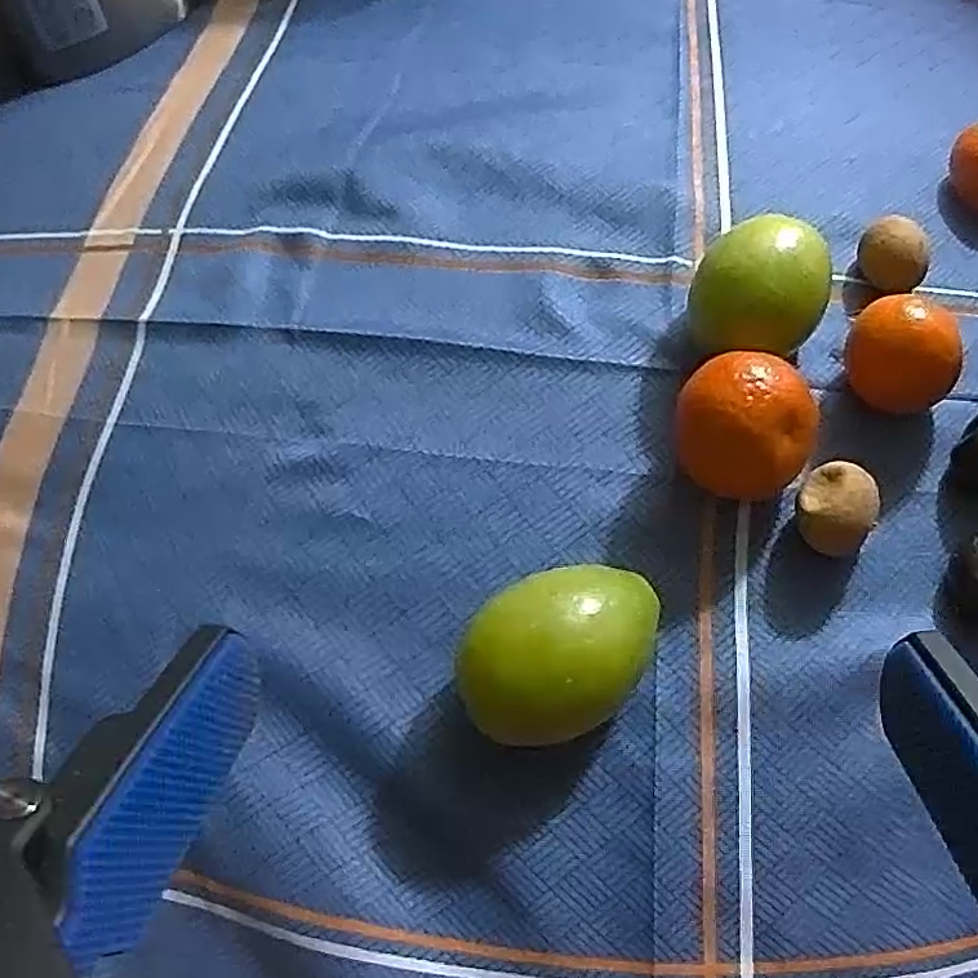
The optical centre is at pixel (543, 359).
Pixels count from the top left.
Please provide the camera-relative position of the green apple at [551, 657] as an (x, y, z) triple in mm, using the convention x right, y down, z forward. (-2, 56, 169)
